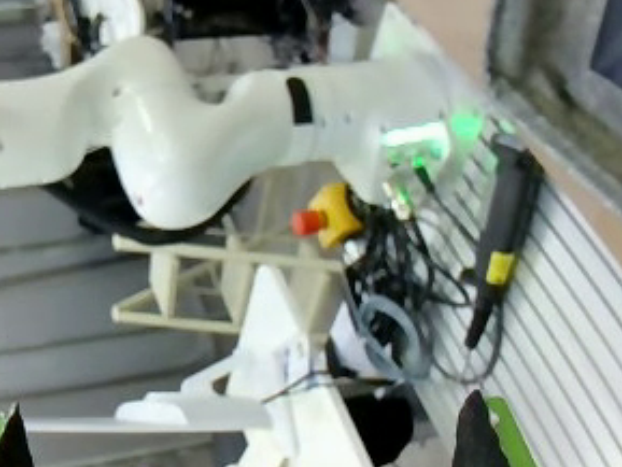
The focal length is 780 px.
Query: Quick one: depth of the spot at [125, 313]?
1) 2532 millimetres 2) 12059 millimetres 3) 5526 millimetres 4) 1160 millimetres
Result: 1)
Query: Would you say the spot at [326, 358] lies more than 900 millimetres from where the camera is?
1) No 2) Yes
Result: 2)
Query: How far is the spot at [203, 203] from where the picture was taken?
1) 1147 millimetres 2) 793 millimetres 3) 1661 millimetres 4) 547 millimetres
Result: 2)
